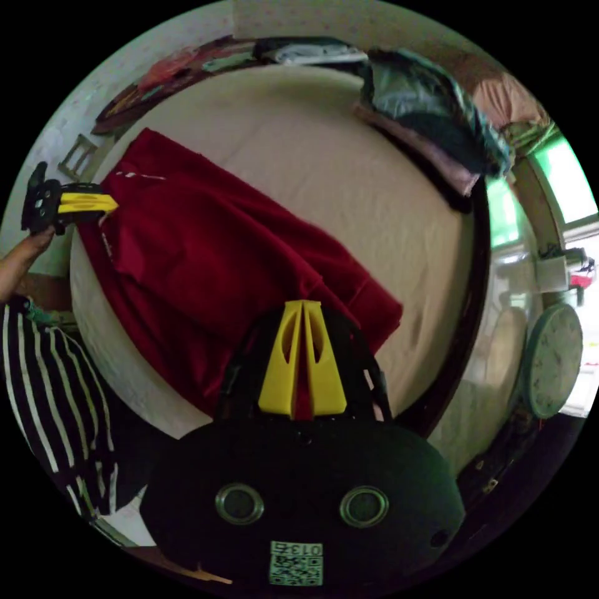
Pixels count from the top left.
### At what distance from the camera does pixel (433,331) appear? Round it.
20 centimeters

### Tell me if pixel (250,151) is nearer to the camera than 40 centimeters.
yes

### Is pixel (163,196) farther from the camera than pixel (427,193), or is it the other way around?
pixel (427,193)

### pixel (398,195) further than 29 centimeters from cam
no

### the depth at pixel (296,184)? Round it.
19 centimeters

